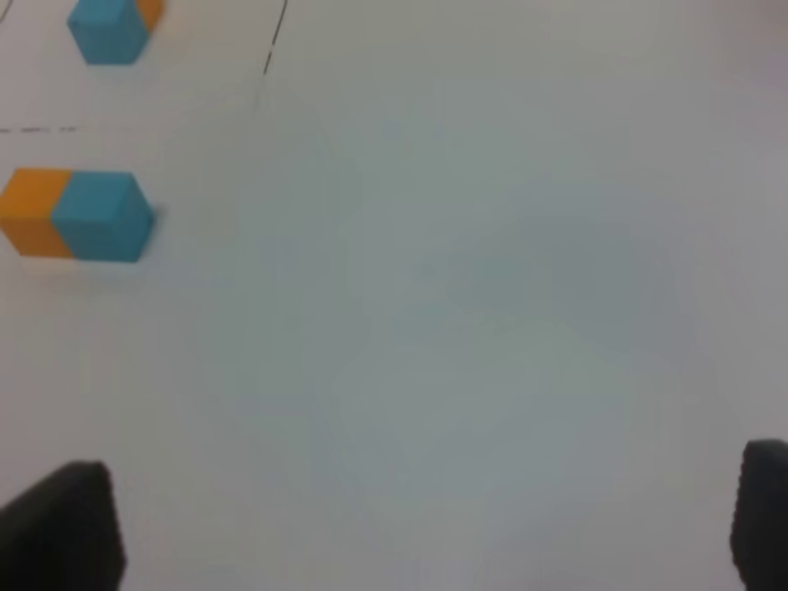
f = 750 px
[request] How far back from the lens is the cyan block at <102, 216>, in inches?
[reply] 17.4 inches
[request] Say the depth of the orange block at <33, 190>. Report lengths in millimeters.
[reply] 457 millimeters
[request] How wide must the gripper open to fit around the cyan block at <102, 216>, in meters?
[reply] 0.059 meters
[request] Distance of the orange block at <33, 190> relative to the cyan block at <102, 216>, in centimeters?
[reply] 5.2 centimeters
